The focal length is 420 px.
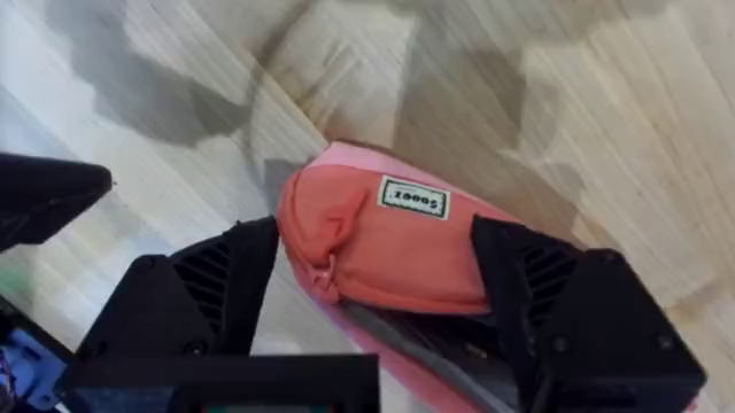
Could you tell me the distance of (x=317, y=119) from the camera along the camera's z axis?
24.7 centimetres

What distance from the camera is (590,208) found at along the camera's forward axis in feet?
0.820

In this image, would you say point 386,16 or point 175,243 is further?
point 175,243

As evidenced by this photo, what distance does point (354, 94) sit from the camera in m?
0.239

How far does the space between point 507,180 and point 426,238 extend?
80mm

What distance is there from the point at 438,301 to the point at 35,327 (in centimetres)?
34.0

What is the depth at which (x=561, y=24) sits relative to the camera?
0.701 feet

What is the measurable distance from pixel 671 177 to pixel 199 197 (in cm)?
28.6

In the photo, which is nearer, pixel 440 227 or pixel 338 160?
pixel 440 227

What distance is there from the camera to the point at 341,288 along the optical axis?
17.6cm

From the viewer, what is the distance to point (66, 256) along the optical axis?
1.008 ft

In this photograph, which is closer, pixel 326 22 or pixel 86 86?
pixel 326 22

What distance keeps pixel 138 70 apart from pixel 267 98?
78 millimetres

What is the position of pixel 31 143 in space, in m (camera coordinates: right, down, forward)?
(-0.222, -0.037, 0.273)

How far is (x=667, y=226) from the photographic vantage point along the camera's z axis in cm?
25.0

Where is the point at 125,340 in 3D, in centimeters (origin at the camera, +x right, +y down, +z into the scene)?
(-7.8, 4.4, 13.3)

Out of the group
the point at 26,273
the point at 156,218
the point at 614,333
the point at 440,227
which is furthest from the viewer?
the point at 26,273

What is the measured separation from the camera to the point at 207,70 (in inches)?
9.52

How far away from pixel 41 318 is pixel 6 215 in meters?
0.272

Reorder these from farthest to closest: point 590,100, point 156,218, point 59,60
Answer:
point 156,218, point 59,60, point 590,100

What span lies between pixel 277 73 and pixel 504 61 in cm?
12.5

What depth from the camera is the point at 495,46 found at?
0.724 feet

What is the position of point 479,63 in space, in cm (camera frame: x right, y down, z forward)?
(5.7, -7.3, 22.5)
